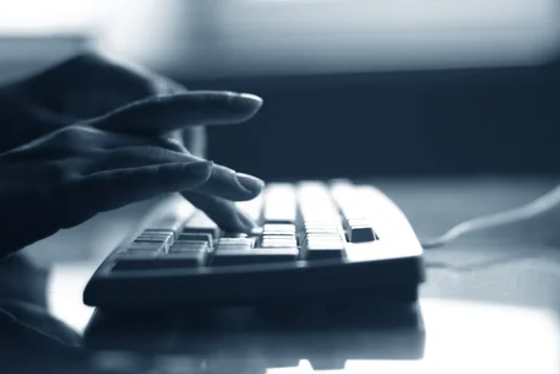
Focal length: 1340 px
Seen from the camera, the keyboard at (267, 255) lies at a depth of 70 centimeters.
